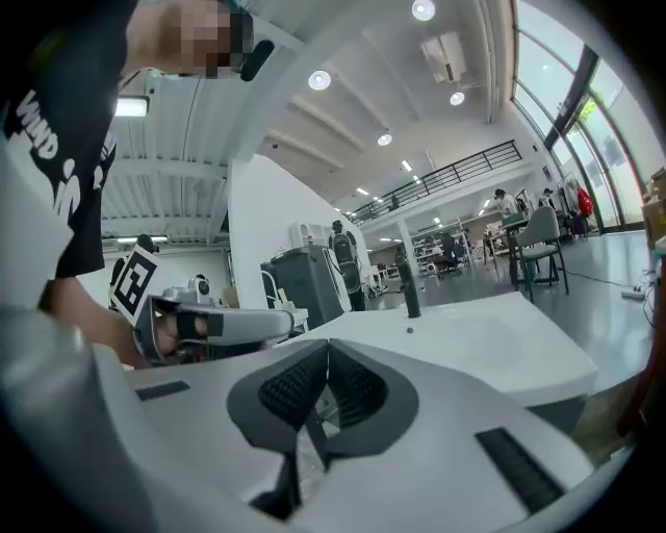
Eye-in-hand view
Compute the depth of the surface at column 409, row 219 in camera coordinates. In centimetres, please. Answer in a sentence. The surface at column 409, row 219 sits 561.4 centimetres from the camera.
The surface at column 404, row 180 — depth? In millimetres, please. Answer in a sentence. From the viewpoint of this photo, the surface at column 404, row 180 is 6287 millimetres away.
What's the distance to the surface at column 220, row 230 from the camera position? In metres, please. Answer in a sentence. The surface at column 220, row 230 appears at a camera distance of 3.281 metres.
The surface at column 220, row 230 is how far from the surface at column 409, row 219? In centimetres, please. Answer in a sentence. The surface at column 409, row 219 and the surface at column 220, row 230 sit about 620.3 centimetres from each other.
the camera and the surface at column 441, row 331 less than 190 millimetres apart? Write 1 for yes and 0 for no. 0
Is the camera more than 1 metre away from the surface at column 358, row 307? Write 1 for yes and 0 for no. 1
